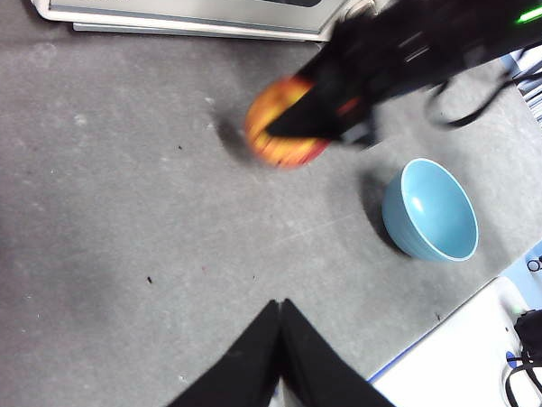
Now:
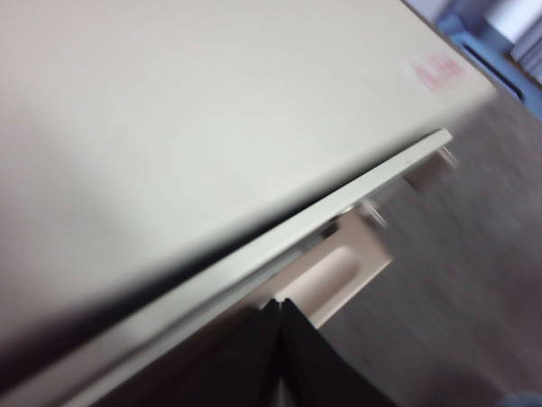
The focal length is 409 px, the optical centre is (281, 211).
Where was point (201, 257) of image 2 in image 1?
out of view
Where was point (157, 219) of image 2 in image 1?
out of view
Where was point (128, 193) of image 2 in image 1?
out of view
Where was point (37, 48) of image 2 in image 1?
out of view
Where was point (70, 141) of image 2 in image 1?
out of view
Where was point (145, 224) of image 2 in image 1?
out of view
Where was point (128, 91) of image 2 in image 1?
out of view
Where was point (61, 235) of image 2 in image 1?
out of view
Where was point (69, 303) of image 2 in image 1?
out of view
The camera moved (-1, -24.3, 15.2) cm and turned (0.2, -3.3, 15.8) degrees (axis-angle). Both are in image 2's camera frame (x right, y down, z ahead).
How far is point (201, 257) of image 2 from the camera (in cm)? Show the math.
In image 1: out of view, so can't triangulate
Depth by eye ~ 11.0 cm
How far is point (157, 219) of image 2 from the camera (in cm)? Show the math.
In image 1: out of view, so can't triangulate
Depth by eye ~ 10.9 cm
